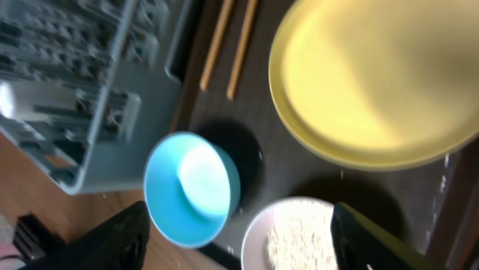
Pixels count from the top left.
### From the tips of the fingers, how far is it to the light blue bowl at pixel 191,202?
230 millimeters

### From the tips of the fingers, how far is it to the yellow plate at pixel 375,58?
206 millimeters

